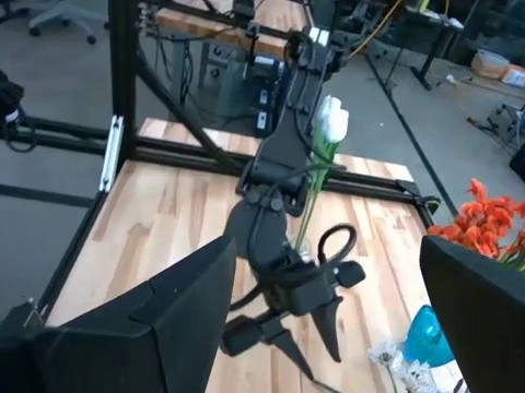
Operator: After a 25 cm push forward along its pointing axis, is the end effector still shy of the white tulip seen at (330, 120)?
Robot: Yep
